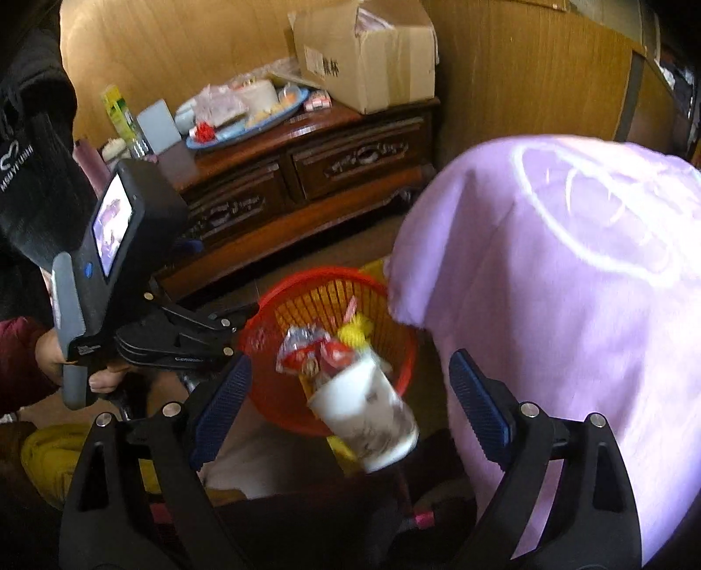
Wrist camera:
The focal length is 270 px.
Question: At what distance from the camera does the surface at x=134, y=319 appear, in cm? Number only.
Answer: 12.7

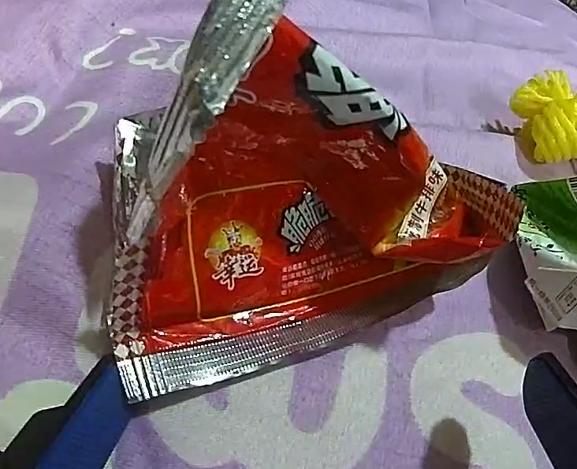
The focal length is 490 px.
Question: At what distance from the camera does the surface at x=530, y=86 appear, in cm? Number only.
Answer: 21.2

